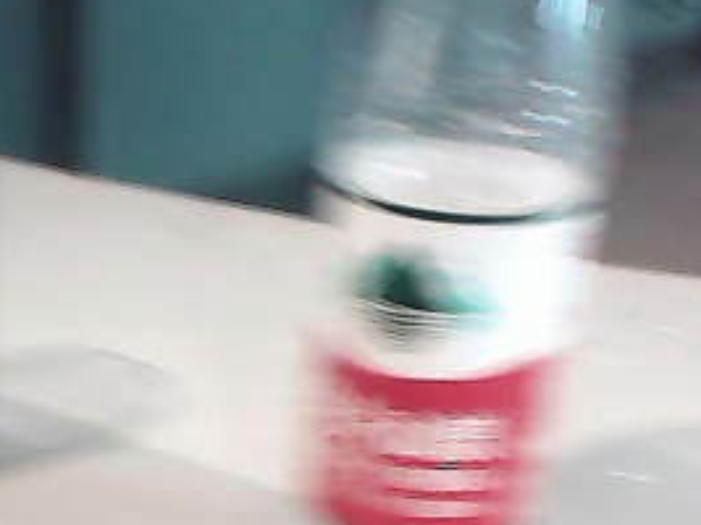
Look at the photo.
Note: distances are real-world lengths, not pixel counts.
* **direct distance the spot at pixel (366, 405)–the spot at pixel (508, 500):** 4.6 cm.
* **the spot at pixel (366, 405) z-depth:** 29.2 cm.
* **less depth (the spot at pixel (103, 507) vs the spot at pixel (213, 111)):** The spot at pixel (103, 507).
